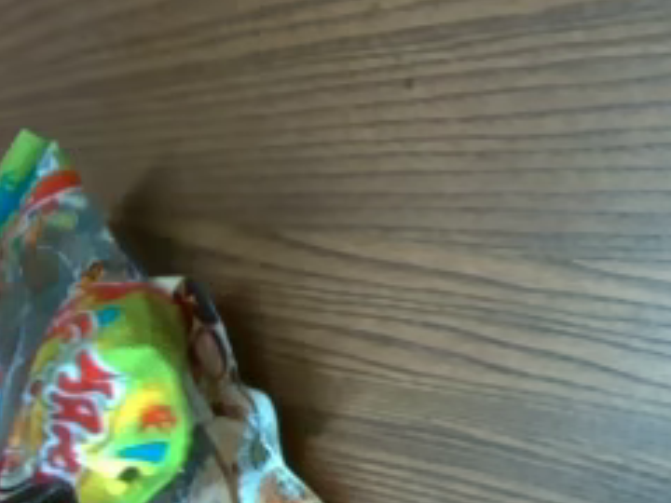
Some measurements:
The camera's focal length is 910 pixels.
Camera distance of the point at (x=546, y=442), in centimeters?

33.8 cm

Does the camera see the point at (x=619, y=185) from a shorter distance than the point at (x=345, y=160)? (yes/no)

Yes

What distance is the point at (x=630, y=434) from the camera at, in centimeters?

32.2 cm

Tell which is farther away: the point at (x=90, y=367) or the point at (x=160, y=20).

The point at (x=160, y=20)

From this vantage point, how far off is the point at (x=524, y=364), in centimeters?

34.6 cm

